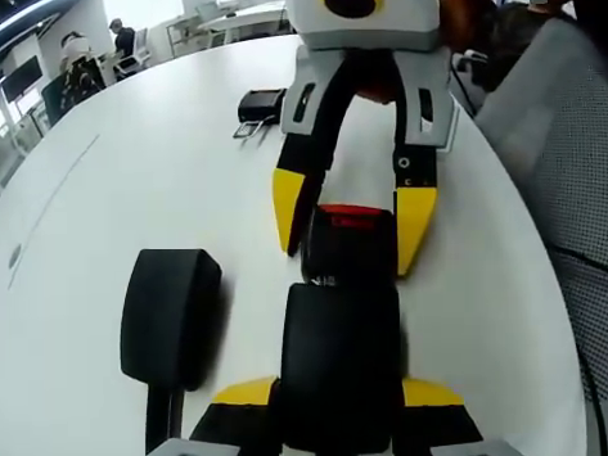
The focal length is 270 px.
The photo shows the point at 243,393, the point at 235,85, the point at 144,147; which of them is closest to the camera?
the point at 243,393

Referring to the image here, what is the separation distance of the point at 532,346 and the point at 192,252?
0.202 metres

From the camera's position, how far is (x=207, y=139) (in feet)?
0.875

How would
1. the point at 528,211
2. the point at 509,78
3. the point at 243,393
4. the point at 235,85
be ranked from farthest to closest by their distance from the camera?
the point at 235,85 > the point at 509,78 > the point at 528,211 > the point at 243,393

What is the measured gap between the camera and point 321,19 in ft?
0.365

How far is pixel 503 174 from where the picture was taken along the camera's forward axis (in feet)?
0.645

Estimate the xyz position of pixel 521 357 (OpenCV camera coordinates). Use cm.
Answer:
(12.1, 7.2, 10.4)

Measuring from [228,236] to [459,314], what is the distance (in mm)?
153

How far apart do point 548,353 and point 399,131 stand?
0.161 meters

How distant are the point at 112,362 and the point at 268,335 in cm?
11.2

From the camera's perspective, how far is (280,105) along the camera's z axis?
255 millimetres

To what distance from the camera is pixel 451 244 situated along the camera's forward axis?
157mm

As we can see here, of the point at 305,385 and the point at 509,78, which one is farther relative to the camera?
the point at 509,78

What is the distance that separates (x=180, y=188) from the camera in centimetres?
22.1

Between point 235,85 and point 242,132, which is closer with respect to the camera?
point 242,132

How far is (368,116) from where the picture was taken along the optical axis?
10.37 inches

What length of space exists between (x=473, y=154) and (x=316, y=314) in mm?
217

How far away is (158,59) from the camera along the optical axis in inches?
131.09

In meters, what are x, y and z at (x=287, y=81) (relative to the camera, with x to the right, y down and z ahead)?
(-0.028, -0.209, 0.348)

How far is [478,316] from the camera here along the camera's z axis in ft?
0.409

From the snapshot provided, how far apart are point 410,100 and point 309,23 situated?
0.069 meters

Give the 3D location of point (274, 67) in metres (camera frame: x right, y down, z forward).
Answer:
(-0.056, -0.273, 0.403)

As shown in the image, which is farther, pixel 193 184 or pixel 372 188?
pixel 193 184
